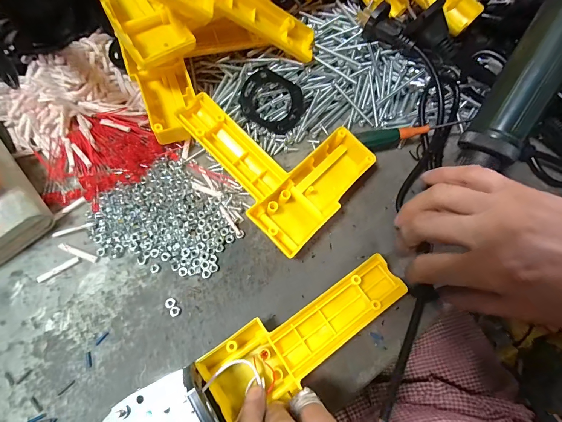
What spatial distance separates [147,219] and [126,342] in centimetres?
9.3

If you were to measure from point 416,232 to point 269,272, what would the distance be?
11.2 cm

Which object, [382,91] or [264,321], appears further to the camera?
[382,91]

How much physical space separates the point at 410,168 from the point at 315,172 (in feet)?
0.297

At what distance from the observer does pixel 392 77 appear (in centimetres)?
29.6

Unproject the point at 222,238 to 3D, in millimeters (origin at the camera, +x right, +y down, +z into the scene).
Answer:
(-48, 23, 243)

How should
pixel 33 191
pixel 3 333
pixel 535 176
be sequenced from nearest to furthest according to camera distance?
pixel 3 333
pixel 33 191
pixel 535 176

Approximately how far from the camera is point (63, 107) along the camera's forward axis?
0.877ft

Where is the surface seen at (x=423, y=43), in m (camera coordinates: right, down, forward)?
(0.126, -0.148, 0.264)

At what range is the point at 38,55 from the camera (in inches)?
11.35

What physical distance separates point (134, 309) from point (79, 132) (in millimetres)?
168

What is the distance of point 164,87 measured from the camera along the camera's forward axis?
0.908 feet

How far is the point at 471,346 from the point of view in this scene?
359 millimetres

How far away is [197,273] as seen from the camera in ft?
0.765

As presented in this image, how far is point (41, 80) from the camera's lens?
0.917ft

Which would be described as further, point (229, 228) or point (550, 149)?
point (550, 149)

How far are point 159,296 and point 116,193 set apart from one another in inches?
3.87

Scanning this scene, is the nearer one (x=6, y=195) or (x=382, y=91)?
(x=6, y=195)

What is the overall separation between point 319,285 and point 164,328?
4.75 inches

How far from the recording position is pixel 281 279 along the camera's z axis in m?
0.235

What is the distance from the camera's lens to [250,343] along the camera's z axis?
20.7 centimetres

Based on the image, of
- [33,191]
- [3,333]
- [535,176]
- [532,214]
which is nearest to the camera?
[532,214]

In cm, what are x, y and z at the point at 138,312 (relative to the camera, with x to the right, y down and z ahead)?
(-10.6, 7.6, 22.2)
